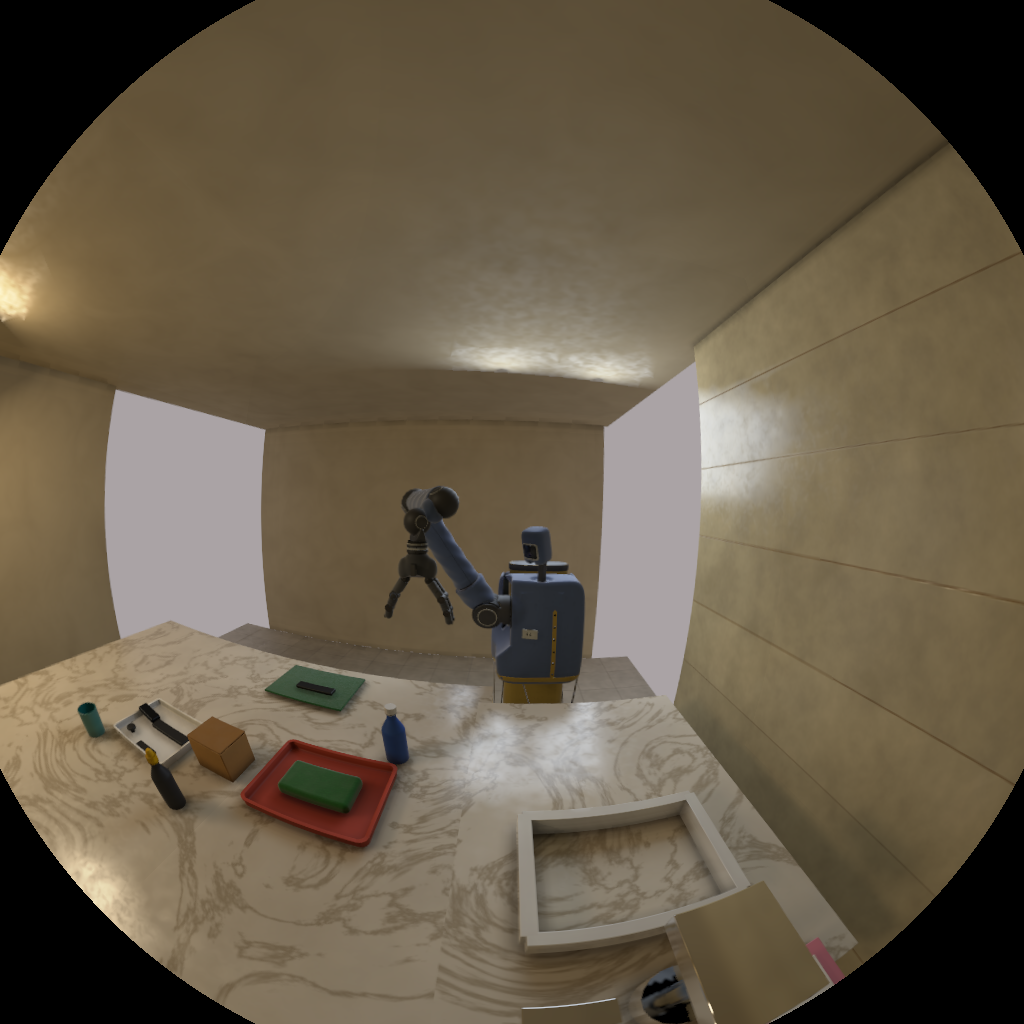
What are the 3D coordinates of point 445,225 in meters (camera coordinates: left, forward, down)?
(0.187, 0.722, -0.804)

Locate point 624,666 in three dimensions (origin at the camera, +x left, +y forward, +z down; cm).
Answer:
(-113.4, 311.6, 155.7)

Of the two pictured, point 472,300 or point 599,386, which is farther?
point 599,386

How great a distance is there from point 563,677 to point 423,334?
169.6 cm

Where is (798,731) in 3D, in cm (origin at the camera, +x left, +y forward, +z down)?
(-83.2, 60.8, 63.7)

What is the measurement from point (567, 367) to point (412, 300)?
99.9cm

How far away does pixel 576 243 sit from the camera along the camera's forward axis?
0.794 metres

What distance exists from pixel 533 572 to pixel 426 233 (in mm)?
1443

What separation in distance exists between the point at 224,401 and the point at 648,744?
136.61 inches

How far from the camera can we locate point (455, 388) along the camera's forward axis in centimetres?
229.0

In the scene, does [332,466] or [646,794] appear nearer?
[646,794]

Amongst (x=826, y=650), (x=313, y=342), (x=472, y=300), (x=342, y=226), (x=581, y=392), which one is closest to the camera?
(x=826, y=650)

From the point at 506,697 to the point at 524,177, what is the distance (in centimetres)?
210.4

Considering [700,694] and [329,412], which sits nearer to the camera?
[700,694]

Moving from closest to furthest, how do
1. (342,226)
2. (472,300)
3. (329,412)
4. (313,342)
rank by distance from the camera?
(342,226) → (472,300) → (313,342) → (329,412)

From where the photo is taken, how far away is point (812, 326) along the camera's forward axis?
62.2 centimetres

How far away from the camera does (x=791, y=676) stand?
0.709m

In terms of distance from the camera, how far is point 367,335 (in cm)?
140.1

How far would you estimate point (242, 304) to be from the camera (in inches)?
35.87

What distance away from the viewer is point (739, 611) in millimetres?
1044

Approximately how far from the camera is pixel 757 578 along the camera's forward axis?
96.2 cm

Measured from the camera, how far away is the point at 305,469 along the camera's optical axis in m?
3.266

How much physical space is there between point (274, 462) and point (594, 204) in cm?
394.1
